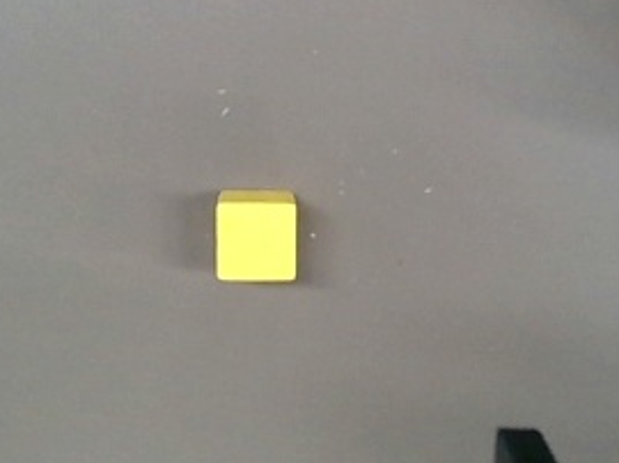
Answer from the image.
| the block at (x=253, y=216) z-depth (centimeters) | 55 |
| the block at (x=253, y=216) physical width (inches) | 2 |
